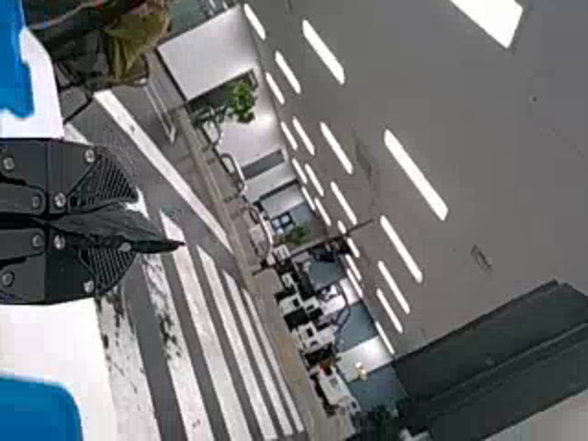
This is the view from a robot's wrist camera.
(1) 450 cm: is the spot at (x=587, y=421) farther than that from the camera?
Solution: no
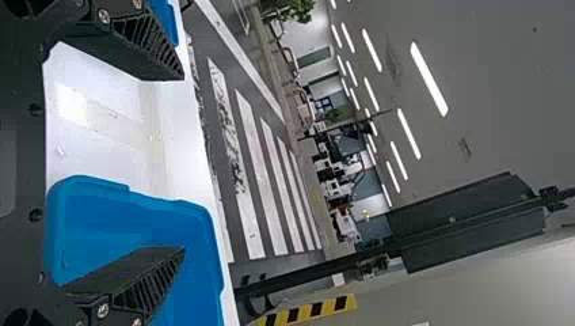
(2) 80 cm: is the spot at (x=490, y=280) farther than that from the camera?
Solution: yes
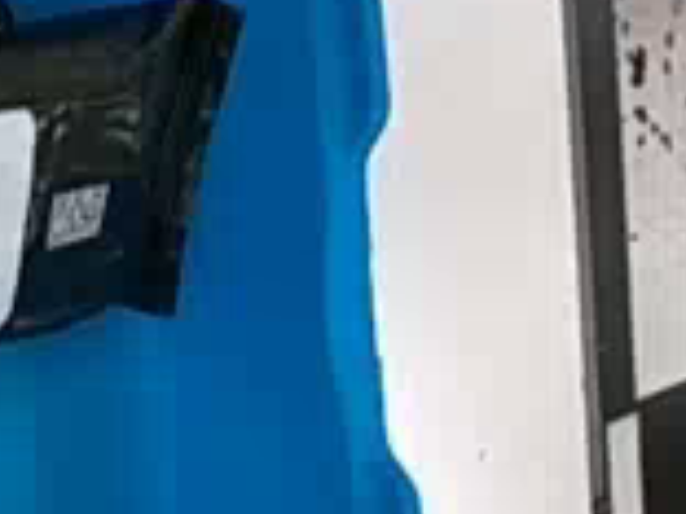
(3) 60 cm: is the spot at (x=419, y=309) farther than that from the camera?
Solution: no
